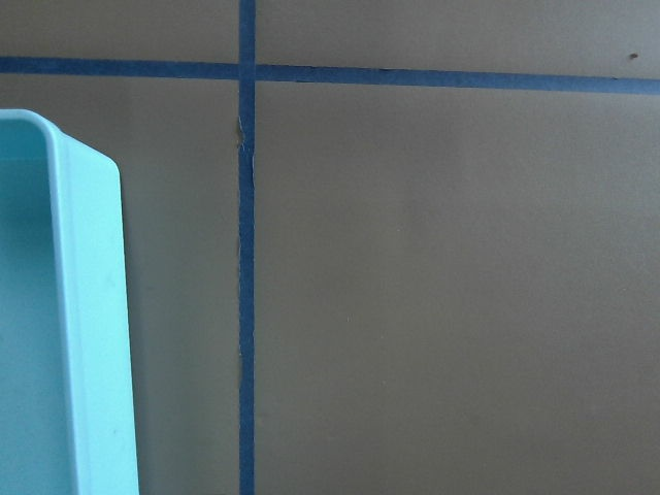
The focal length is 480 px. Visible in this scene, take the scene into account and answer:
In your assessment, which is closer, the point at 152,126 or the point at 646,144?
the point at 152,126

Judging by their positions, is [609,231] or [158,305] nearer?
[158,305]

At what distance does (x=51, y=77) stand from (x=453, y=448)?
1.188ft

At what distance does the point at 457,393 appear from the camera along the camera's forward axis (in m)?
0.335

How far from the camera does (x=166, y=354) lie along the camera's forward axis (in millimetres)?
316

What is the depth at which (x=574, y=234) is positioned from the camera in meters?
0.332

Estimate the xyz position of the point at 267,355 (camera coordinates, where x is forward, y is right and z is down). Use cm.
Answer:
(32.2, -4.3, 7.4)

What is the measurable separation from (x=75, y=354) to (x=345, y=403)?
0.178m

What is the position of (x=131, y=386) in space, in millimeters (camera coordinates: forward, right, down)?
(314, -132, 92)

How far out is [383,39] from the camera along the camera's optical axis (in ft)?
1.016

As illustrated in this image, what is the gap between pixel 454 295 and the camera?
328 millimetres

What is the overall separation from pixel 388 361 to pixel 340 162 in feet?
0.458

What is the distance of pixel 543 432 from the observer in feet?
1.124

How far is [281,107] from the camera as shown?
0.308m

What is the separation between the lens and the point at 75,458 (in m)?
0.215

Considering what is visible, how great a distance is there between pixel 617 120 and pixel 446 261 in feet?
0.502

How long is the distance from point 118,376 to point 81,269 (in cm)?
8.6

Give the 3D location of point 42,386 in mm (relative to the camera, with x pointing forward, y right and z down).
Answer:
(308, -187, 91)

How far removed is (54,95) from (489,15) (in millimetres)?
283

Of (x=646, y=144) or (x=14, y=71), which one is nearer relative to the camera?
(x=14, y=71)

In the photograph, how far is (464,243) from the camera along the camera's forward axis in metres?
0.326
